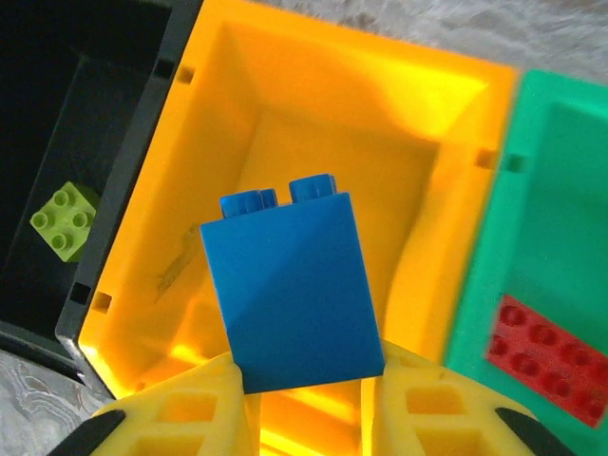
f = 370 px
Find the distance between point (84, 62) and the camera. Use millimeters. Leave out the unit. 227
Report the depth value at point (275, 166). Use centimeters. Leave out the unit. 20.8
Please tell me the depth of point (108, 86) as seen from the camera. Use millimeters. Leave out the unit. 224
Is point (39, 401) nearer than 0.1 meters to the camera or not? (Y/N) N.
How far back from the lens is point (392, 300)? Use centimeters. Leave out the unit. 18.4
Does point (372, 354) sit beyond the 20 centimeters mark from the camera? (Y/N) N.
